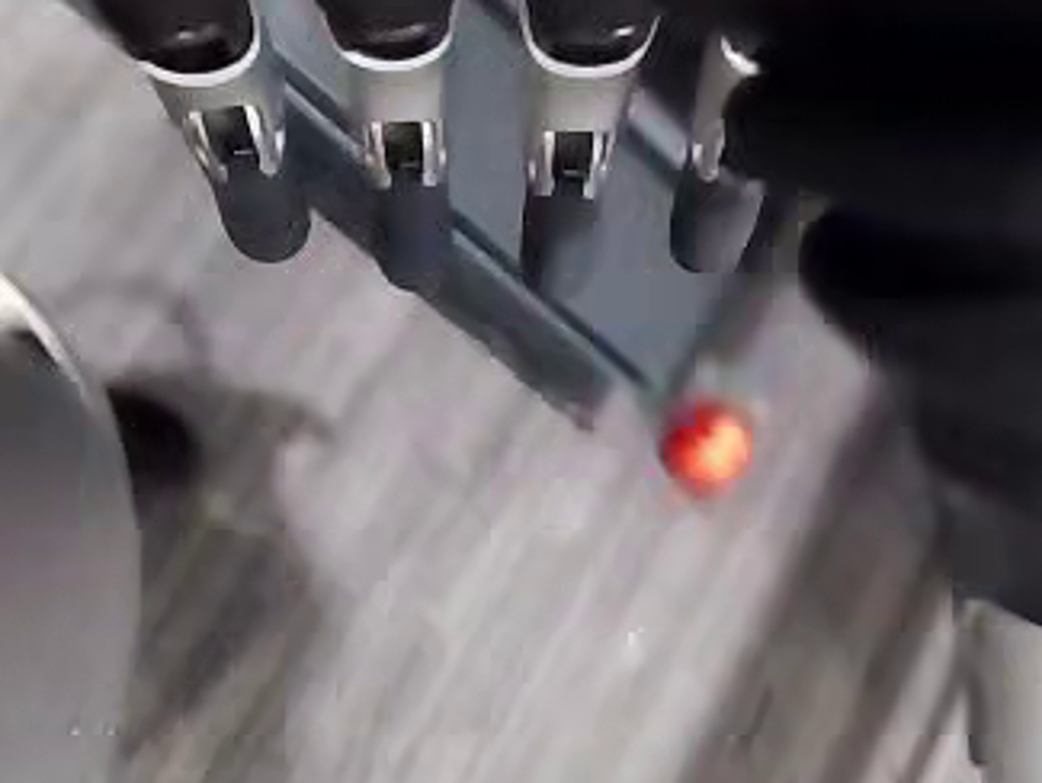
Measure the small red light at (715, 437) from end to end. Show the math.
Physical span ≈ 6.9 cm
Endpoints: (676, 478), (739, 414)
Span in pixels = √((739 − 676)² + (478 − 414)²) = 90 px
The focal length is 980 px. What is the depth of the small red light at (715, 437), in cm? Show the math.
Depth = focal length × physical span / span in pixels = 980 × 6.9 / 90 = 75.1 cm
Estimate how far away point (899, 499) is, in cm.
85.3
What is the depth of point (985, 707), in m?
0.098
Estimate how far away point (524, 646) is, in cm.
70.6
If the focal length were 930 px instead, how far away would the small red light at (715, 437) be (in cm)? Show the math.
Depth = focal length × physical span / span in pixels = 930 × 6.9 / 90 = 71.3 cm
